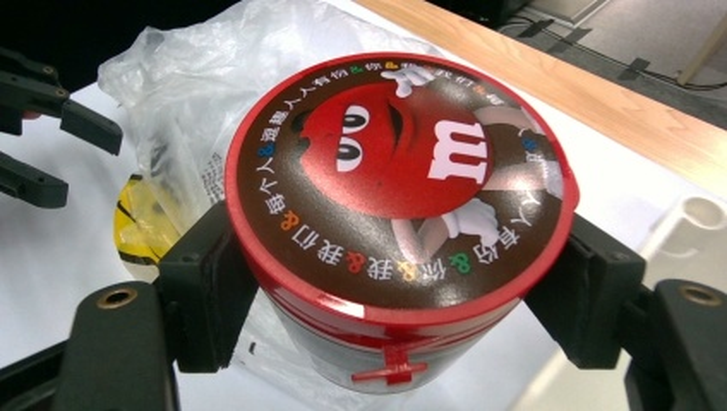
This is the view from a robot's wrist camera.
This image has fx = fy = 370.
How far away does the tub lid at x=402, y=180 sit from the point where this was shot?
0.071 metres
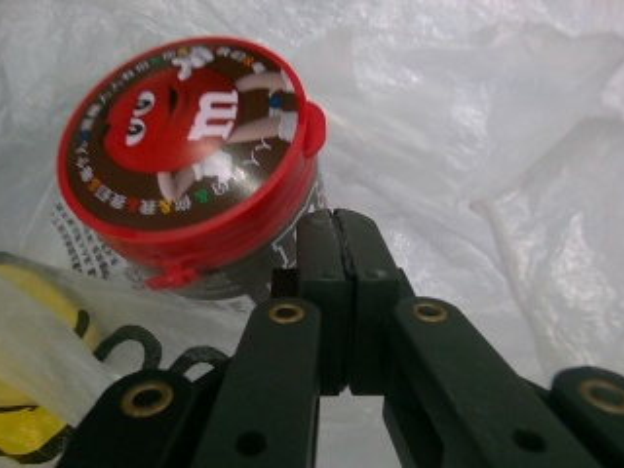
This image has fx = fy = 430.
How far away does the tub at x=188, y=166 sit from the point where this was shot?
0.094 metres
